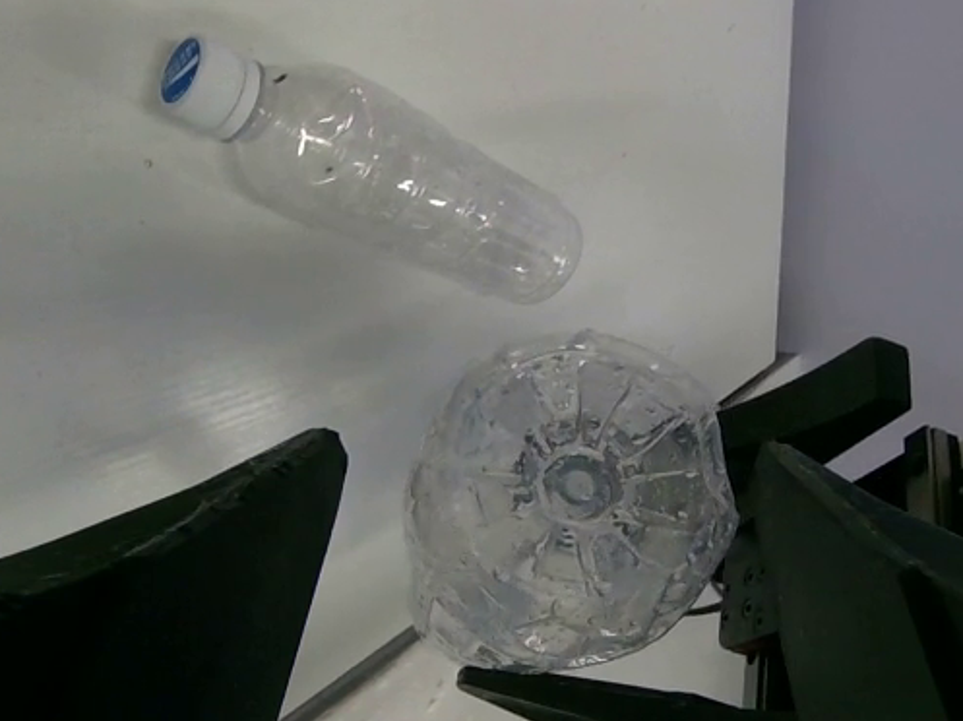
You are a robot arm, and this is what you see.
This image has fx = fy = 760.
Query: I'd like to know the distance between the bottle at <332, 152> and the blue label at <181, 66>. Use a full sentence.
Result: The direct distance between the bottle at <332, 152> and the blue label at <181, 66> works out to 8.5 centimeters.
Query: To pick up the bottle at <332, 152>, how wide is it across? Use a full sentence.
Result: The breadth of the bottle at <332, 152> is about 7.3 centimeters.
